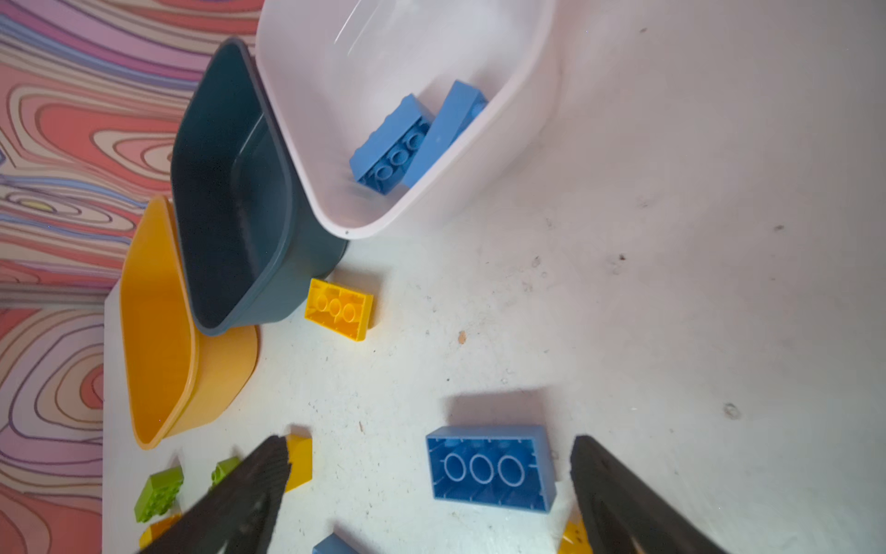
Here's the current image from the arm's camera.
Which of the two, the white container at [343, 54] or the yellow container at [189, 372], is farther from the gripper's fingertips right now?

The white container.

If the gripper has to reach the blue lego at [490, 464], which way should it move vertically in the image, up or down?

Down.

What camera-frame translation would place the blue lego at [490, 464] exactly where the yellow lego at [339, 308] is (left/right, up/down, forward/back)?

Left 10.0 cm, then up 6.8 cm, then forward 7.8 cm.

Down or up in the picture: which way must the white container at [343, 54] go to end up at the dark blue container at [256, 245]?

Down.

Relative to the gripper, is the dark blue container at [256, 245] on the right or the left in this photo?

Left.

